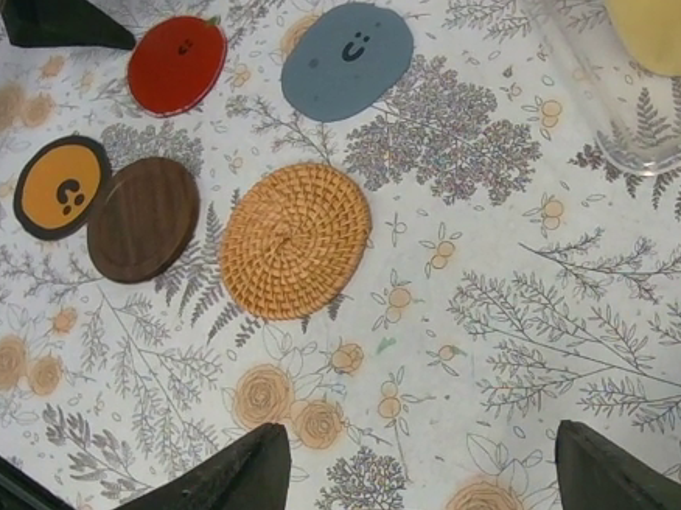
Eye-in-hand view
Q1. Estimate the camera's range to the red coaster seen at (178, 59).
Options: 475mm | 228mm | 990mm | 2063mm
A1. 475mm

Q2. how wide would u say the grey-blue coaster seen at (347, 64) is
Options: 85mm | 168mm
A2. 85mm

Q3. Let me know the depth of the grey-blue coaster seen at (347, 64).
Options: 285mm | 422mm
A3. 422mm

